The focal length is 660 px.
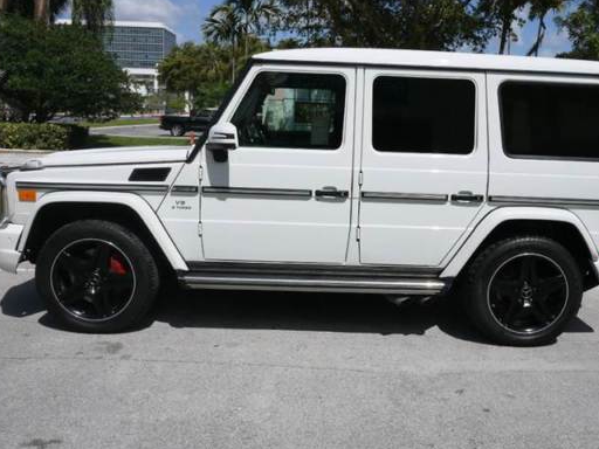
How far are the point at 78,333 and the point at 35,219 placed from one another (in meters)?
0.91

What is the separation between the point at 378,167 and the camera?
15.2 ft

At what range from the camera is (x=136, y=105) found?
23.7 meters

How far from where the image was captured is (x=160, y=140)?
93.4 ft

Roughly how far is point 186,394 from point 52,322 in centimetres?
178

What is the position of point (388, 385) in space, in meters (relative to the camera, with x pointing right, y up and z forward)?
(0.57, -1.03, 4.19)

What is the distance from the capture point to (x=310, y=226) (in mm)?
4739

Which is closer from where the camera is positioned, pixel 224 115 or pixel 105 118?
pixel 224 115

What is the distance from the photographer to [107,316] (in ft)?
16.3

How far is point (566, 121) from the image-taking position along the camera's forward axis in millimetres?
4658

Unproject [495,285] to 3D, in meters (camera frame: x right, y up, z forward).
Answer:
(1.46, -0.46, 4.86)

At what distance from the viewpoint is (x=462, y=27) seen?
57.1ft

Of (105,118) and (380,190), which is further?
(105,118)

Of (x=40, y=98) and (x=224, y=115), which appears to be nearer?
(x=224, y=115)

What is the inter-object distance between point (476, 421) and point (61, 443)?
7.37 feet

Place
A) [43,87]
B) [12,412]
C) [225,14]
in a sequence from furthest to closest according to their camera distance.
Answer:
1. [225,14]
2. [43,87]
3. [12,412]

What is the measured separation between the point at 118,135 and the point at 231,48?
21.1 metres

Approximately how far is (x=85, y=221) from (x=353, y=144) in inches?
79.6

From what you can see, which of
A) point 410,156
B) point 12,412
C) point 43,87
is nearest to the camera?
point 12,412

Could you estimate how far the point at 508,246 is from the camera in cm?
475

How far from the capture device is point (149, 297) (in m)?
4.89

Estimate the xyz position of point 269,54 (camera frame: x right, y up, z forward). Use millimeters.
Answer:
(-210, 1204, 4684)

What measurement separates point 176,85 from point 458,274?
233 ft
